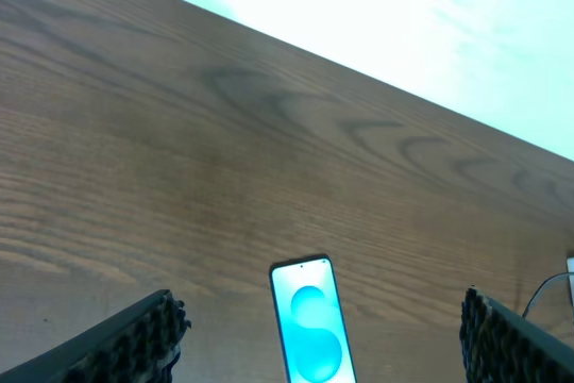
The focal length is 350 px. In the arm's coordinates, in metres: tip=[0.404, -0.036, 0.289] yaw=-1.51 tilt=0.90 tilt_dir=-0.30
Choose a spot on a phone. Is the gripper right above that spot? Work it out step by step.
Phone: at (322, 304)
Spot straight below the gripper: (203, 320)
Gap right in the picture ≈ 0.125 m
Gap up in the picture ≈ 0.018 m
Picture right, in the arm's axes = (cos(yaw), sin(yaw)) = (cos(-1.51), sin(-1.51)) = (0.061, -0.998)
Picture up, in the arm's axes = (-sin(yaw), cos(yaw)) = (0.998, 0.061)
Move = gap right * picture right + gap up * picture up = 0.125 * (0.061, -0.998) + 0.018 * (0.998, 0.061) = (0.026, -0.124) m
New position = tip + move = (0.404, -0.036) + (0.026, -0.124) = (0.430, -0.160) m
Distance to move = sqrt(0.026^2 + (-0.124)^2) = 0.127 m
Lined up (within 0.02 m)? 0.127 >= 0.02, so no
